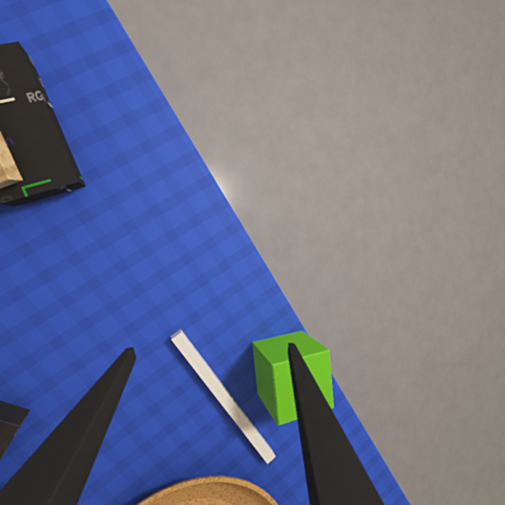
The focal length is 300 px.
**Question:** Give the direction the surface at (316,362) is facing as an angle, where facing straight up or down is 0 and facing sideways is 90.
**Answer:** 0 degrees

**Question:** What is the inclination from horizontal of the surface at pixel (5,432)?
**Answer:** 0 degrees

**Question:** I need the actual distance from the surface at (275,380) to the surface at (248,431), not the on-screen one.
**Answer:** 0.077 meters

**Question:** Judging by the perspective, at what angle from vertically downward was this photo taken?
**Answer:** 18 degrees

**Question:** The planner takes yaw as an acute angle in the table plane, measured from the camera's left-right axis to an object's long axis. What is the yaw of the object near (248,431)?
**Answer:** 57 degrees

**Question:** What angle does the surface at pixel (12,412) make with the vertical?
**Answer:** 0 degrees

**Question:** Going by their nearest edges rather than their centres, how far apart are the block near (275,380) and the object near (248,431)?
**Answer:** 0.019 meters

